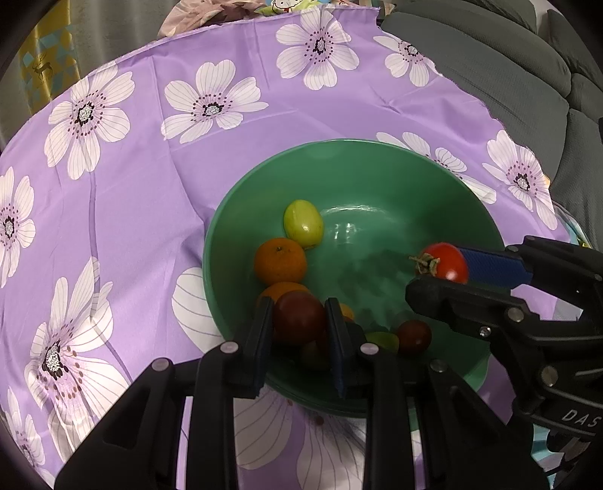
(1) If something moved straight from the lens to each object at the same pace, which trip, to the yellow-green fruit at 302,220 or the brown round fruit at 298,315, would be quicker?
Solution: The brown round fruit.
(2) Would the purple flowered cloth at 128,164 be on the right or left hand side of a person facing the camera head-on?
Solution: Right.
